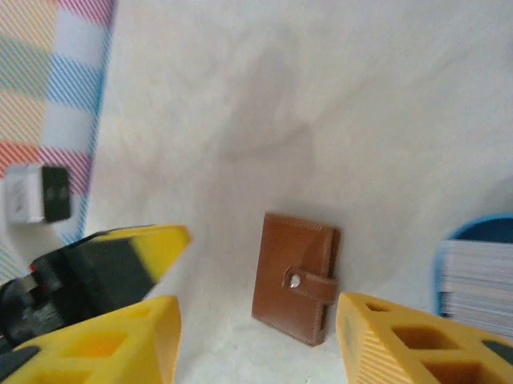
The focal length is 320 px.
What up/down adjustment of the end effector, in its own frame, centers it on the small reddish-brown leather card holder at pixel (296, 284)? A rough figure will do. It's 5 in down in the gripper's frame.
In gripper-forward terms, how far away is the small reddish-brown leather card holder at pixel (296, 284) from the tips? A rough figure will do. Still 6 in.
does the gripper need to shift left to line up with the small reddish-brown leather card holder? No
